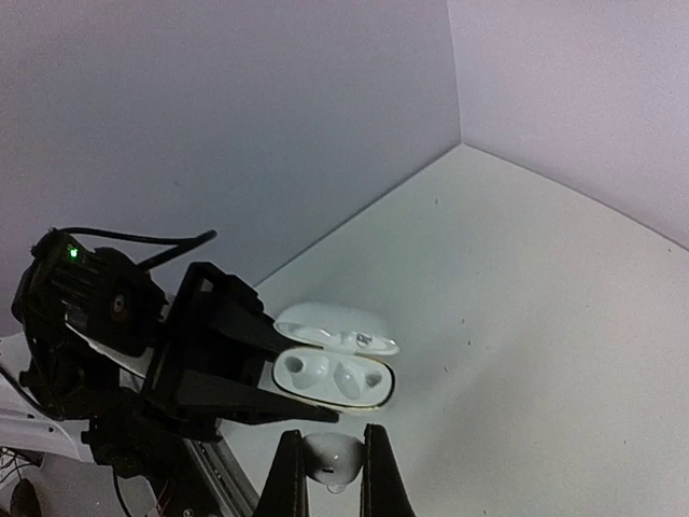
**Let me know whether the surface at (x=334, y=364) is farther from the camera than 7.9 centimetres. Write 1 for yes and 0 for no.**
1

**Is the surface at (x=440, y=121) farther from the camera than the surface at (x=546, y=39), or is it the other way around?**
surface at (x=440, y=121)

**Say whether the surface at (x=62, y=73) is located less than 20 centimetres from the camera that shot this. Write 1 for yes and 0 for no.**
0

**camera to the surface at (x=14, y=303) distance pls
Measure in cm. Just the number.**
18.6

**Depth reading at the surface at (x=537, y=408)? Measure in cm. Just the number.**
36.3

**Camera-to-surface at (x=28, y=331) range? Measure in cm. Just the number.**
19.5

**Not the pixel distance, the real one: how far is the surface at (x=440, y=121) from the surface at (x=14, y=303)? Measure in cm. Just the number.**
75.0

